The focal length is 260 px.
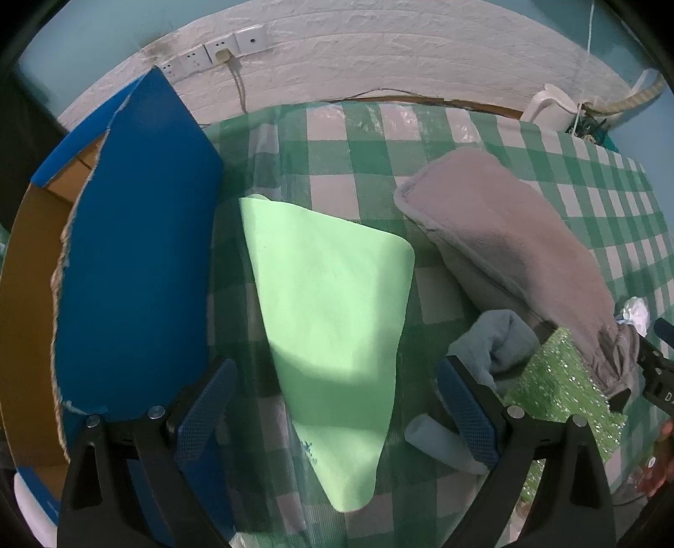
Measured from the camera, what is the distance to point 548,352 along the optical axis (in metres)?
0.089

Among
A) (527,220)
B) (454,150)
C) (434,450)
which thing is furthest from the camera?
(454,150)

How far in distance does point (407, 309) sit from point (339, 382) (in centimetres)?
5.8

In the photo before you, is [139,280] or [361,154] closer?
[139,280]

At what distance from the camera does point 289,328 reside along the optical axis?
135 mm

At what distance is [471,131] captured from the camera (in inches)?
7.03

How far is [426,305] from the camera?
151 millimetres

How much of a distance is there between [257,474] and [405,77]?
86.5cm

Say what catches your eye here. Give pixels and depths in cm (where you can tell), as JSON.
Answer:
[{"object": "sparkly green bag", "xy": [561, 392]}, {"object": "grey fleece garment", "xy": [511, 257], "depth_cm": 13.3}, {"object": "light green cloth", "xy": [332, 303], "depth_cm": 14.1}, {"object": "grey-blue sock", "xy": [493, 345], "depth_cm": 10.5}]

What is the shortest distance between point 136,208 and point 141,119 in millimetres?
50

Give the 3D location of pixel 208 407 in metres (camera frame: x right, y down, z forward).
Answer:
(-0.047, 0.048, 0.078)

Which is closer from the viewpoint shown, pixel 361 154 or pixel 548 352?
pixel 548 352

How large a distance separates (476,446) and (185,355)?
0.147 metres

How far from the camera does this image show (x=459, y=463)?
0.111m

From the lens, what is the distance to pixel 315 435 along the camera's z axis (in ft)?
0.375

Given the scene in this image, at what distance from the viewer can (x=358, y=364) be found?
13.0 cm

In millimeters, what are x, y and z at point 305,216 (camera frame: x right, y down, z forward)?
(-19, -35, 156)

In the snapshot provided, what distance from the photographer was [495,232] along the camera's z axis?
139 millimetres
